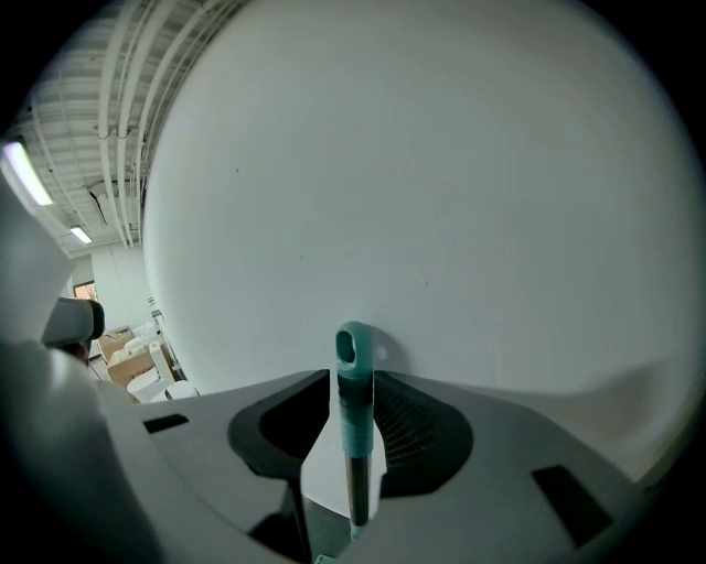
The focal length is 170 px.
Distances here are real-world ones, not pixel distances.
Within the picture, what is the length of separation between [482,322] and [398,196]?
0.082m

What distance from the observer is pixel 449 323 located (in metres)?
0.083

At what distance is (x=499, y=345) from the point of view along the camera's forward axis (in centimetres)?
7.3

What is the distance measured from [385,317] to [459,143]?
10.7cm

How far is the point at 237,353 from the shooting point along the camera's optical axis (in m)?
0.201

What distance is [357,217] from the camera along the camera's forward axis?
9.4 centimetres

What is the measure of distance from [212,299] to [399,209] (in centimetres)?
27.5

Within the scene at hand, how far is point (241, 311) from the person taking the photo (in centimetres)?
17.2

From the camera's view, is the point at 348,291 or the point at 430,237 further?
the point at 348,291

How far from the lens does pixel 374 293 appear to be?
9.9 cm

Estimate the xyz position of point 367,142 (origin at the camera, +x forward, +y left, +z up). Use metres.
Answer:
(0.082, -0.010, 0.084)

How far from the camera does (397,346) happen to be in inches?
3.89

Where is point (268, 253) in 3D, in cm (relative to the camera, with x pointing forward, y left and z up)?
(13.2, 7.1, 2.4)

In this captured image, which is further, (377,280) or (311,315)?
(311,315)

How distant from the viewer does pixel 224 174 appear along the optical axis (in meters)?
0.148

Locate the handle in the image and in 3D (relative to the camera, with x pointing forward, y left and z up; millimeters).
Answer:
(354, 379), at (98, -2, -62)

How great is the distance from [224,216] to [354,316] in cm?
18.5

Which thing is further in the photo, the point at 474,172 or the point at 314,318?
the point at 314,318
